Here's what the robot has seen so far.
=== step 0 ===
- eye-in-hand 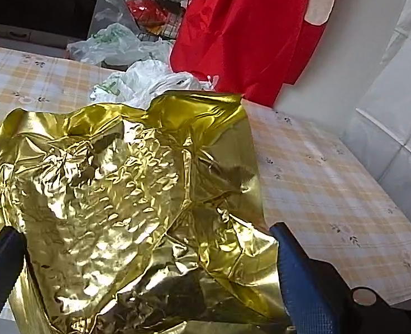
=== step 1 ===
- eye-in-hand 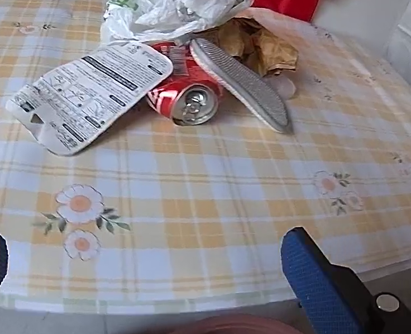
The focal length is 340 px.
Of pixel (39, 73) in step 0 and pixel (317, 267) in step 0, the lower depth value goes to pixel (317, 267) in step 0.
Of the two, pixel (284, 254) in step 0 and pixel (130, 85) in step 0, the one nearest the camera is pixel (284, 254) in step 0.
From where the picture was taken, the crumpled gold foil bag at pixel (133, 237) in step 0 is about 11.3 cm away.
